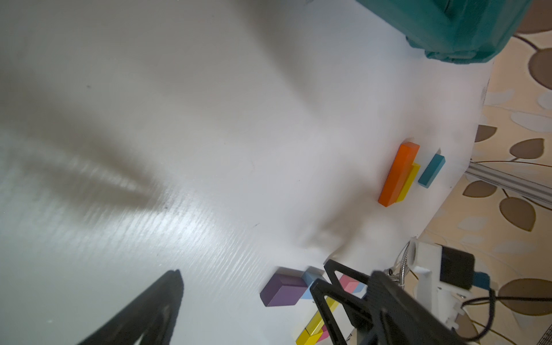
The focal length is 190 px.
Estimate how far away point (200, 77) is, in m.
0.093
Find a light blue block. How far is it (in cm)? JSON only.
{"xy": [435, 164], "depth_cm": 36.4}
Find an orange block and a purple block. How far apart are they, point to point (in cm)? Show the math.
Orange block: at (399, 171), depth ≈ 26.7 cm
Purple block: at (284, 289), depth ≈ 20.8 cm
Difference in the image plane ≈ 20.1 cm
Depth difference = 26.7 - 20.8 = 5.9 cm
Distance = sqrt(difference in the image plane^2 + depth difference^2) = sqrt(20.1^2 + 5.9^2) = 20.9 cm
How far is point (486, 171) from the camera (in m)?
0.640
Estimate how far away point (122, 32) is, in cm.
7.3
